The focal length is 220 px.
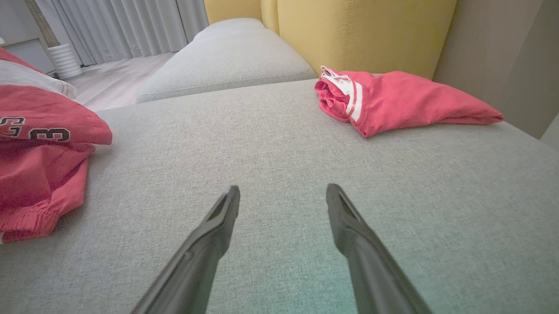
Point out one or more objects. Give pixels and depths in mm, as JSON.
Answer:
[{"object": "crumpled red-and-white fabric garment", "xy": [41, 148], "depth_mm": 186}]

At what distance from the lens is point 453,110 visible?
0.812 ft

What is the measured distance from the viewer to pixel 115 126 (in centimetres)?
30.7

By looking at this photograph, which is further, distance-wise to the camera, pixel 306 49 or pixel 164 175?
pixel 306 49

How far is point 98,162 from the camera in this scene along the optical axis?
0.778ft

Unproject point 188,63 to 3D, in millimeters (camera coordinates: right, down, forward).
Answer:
(-297, -366, 697)

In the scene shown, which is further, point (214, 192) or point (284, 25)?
point (284, 25)

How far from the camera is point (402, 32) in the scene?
517 millimetres

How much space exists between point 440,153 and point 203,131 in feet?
0.88

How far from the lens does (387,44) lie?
53.3cm

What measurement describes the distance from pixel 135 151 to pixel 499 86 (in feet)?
2.39

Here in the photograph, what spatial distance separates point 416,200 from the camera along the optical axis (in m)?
0.18

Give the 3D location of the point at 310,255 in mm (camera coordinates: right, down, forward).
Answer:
(22, 58, 152)

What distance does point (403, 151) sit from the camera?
0.22 meters

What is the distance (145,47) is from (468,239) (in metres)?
4.30

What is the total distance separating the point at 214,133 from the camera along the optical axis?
0.26 meters

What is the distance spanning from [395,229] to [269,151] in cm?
13.8

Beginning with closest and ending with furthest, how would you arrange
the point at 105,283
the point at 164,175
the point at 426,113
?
the point at 105,283
the point at 164,175
the point at 426,113
